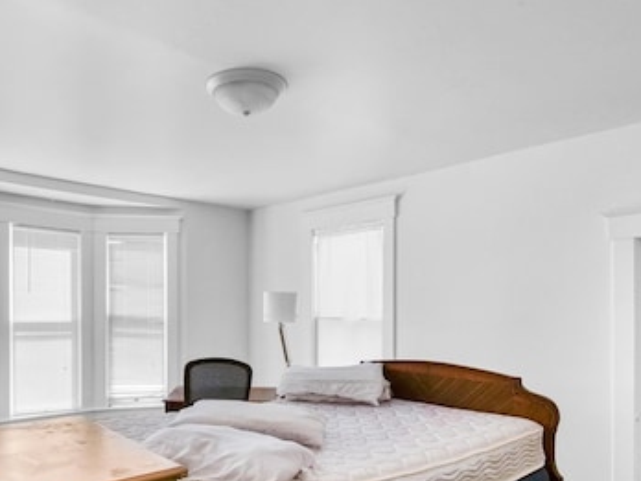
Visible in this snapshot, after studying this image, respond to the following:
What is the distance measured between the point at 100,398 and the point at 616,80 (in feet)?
15.2

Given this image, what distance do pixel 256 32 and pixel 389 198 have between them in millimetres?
2580

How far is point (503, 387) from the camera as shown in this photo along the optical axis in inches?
122

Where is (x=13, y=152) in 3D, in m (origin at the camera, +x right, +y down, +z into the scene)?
(-2.14, -0.62, 3.55)

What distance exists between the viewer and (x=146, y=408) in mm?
4963

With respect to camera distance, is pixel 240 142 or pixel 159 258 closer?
pixel 240 142

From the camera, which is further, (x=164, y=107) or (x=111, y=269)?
(x=111, y=269)

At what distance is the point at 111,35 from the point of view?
2.16m

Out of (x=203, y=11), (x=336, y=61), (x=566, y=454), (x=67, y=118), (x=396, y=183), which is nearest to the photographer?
(x=203, y=11)

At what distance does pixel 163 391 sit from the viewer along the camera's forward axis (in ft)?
16.7

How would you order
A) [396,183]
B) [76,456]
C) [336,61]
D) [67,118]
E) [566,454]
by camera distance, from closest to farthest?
[76,456]
[336,61]
[67,118]
[566,454]
[396,183]

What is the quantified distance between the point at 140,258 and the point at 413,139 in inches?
116

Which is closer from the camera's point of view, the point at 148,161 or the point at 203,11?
the point at 203,11

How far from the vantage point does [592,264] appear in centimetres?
359

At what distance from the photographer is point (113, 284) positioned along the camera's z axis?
5024 mm

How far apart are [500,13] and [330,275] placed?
3.15 metres

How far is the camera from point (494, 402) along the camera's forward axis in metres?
3.10

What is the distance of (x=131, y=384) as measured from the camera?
4.97m

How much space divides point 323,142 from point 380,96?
2.60 ft

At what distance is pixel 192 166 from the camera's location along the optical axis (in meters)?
4.09

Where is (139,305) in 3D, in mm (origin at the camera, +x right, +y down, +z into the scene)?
(-1831, 650, 5111)

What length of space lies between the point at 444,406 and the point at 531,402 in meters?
0.52

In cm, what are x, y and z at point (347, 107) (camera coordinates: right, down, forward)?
(12, -71, 307)
